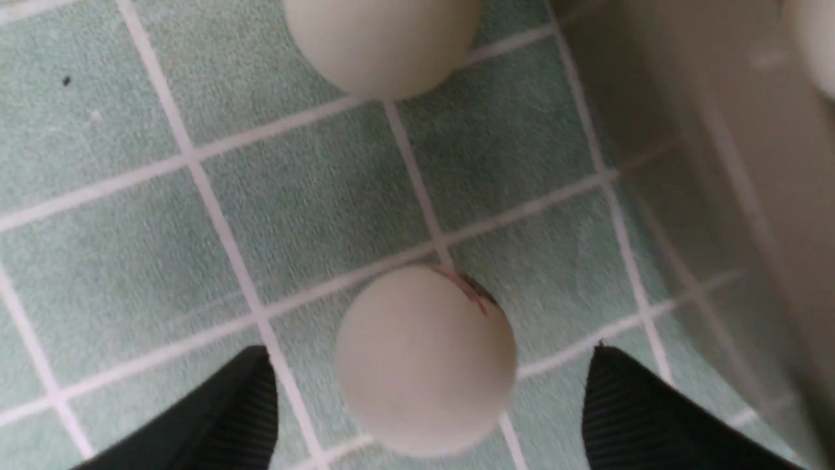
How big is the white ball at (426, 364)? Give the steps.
Physical size: about 3.9 cm
Opposite edges: (350, 307), (498, 419)
Apparent size = sqrt((498 - 350)^2 + (419 - 307)^2) = 186 px
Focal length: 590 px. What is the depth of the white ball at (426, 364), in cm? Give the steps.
Depth = focal length * physical size / apparent size = 590 * 3.9 / 186 = 12.4 cm
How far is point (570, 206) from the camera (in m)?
0.15
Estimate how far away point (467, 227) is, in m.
0.15
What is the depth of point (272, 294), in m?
0.14
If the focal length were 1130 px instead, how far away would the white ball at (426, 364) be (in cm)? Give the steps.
Depth = focal length * physical size / apparent size = 1130 * 3.9 / 186 = 23.7 cm
